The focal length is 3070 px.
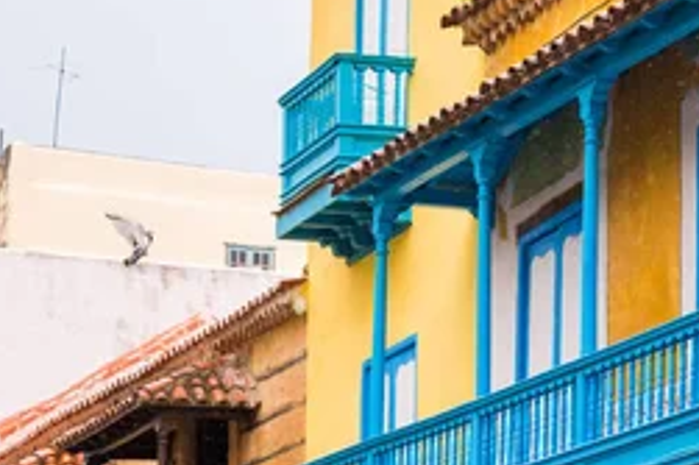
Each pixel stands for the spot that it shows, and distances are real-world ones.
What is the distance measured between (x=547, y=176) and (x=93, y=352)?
15659mm

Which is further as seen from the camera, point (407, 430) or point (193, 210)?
point (193, 210)

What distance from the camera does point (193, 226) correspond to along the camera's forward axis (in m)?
38.0

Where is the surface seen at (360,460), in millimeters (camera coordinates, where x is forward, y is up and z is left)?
(17822, -1325, -65)

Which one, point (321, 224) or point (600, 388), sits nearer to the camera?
point (600, 388)

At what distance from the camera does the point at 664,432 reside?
45.1 feet

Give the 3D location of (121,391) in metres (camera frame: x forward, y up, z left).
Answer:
(25.12, -1.30, 1.87)

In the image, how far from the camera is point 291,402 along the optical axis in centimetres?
2217

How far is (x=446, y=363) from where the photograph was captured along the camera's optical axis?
19425mm

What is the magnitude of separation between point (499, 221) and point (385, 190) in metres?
0.71

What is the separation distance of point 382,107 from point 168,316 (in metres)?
12.7

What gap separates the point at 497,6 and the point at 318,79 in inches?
89.0

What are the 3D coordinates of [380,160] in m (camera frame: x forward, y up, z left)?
(18.32, 0.43, -0.18)

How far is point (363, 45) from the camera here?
21.8 m

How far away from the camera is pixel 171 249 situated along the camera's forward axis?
3778 centimetres

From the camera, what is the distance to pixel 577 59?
51.1 feet

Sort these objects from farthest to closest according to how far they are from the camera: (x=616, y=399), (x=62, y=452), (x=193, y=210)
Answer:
(x=193, y=210), (x=62, y=452), (x=616, y=399)

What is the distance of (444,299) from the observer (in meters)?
19.6

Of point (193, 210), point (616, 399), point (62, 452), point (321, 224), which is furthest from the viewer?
point (193, 210)

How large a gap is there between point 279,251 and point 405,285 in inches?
735

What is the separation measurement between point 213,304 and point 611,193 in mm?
16573

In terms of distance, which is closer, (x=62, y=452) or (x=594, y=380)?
(x=594, y=380)

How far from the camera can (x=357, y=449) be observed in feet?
58.3
